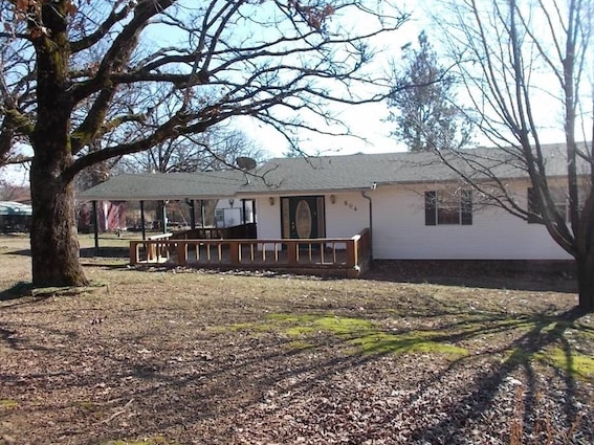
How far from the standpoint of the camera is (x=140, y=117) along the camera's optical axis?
940 cm

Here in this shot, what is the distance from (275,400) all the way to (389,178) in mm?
14416

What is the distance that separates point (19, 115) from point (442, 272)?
12.7 m

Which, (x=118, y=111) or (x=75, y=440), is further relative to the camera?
(x=118, y=111)

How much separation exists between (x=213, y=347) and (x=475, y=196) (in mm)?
9940

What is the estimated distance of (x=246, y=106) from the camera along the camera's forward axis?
813 centimetres

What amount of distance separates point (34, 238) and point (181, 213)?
43343mm

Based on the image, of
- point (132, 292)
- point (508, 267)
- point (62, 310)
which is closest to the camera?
point (62, 310)

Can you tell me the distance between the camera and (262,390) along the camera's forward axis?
443 centimetres

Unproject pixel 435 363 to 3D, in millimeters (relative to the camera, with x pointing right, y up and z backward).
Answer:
(1431, -1463, -5330)

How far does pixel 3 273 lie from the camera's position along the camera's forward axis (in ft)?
41.5

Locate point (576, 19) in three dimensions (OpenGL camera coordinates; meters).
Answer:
(5.04, 3.66, -9.26)

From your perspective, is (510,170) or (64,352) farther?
(510,170)

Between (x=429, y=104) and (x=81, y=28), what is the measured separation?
717 centimetres

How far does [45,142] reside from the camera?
8.35 metres

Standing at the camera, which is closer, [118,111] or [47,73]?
[47,73]

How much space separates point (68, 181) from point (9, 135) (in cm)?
1366

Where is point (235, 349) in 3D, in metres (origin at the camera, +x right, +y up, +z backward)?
(-0.67, -1.38, -5.60)

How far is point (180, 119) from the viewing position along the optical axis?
8.08 meters

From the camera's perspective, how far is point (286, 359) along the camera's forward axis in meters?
5.28

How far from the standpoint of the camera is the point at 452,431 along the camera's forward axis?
3793 millimetres

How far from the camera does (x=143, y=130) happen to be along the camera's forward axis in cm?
1201

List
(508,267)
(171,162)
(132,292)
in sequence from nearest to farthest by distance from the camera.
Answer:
(132,292) → (508,267) → (171,162)
